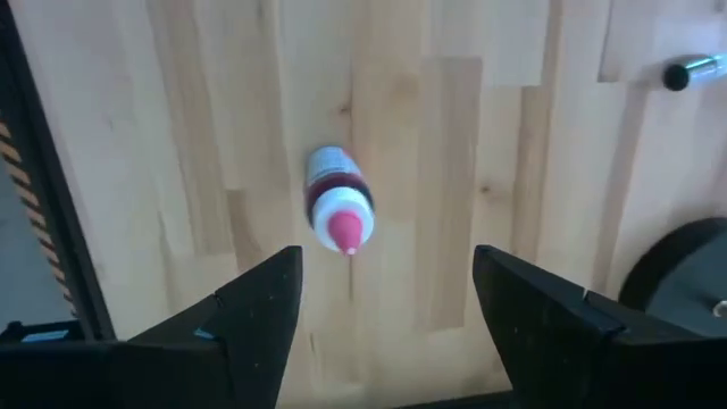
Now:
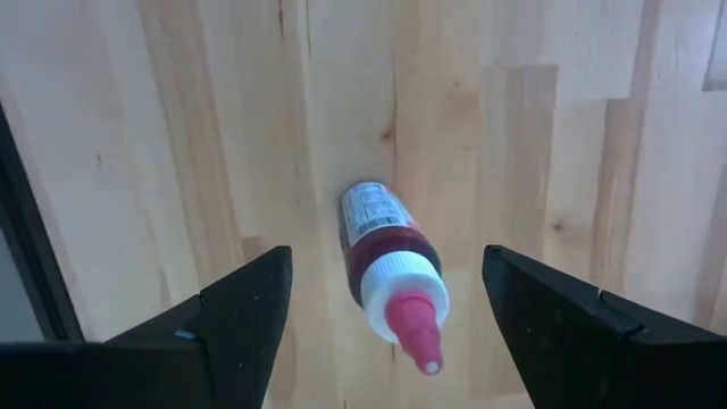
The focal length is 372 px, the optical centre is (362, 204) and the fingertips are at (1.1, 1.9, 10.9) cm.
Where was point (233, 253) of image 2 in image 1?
[219, 202]
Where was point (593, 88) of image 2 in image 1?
[511, 76]
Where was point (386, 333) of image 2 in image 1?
[329, 242]
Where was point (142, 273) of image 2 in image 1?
[144, 218]
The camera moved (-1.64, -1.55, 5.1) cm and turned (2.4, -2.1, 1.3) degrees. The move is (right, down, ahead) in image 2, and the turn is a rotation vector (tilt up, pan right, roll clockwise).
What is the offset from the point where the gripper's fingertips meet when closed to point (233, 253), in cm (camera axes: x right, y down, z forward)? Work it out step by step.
In image 1: (219, 202)
Lens distortion: small
With the camera's turn undone = (219, 202) rotated by (-2.4, 2.1, -1.3) degrees = (234, 221)
Parallax in y = 221 - 253 = -32 px
Pixels from centre = 221 - 204 = 17 px
Depth = (focal length · move down - pixels from centre · move ahead) / parallax = (372 · (-1.55) - 17 · 5.1) / (-32) = (-576.6 - 86.7) / (-32) = -663.3 / (-32) = 20.7 cm
Right of the camera = (x - centre x) · depth / focal length = (233 - 362) · 20.7 / 372 = -7.2 cm
Down from the camera = (y - centre y) · depth / focal length = (253 - 204) · 20.7 / 372 = 2.7 cm
Offset = (right, down, depth) - fingertips = (-7.2, 2.7, 20.7) - (1.1, 1.9, 10.9) = (-8.3, 0.8, 9.8) cm
Between the fingers? no
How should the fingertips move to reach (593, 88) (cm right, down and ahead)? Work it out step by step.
In image 1: (511, 76)
Lens distortion: small
With the camera's turn undone = (511, 76) rotated by (-2.4, 2.1, -1.3) degrees = (522, 88)
Parallax in x = 522 - 593 = -71 px
Pixels from centre = 522 - 362 = 160 px
Depth = (focal length · move right - pixels from centre · move ahead) / parallax = (372 · (-1.64) - 160 · 5.1) / (-71) = (-610.08 - 816) / (-71) = -1426.08 / (-71) = 20.1 cm
Right of the camera ≈ 12.7 cm
Down from the camera ≈ -6.4 cm
Offset = (right, down, depth) - fingertips = (12.7, -6.4, 20.1) - (1.1, 1.9, 10.9) = (11.6, -8.3, 9.2) cm
Between the fingers? no
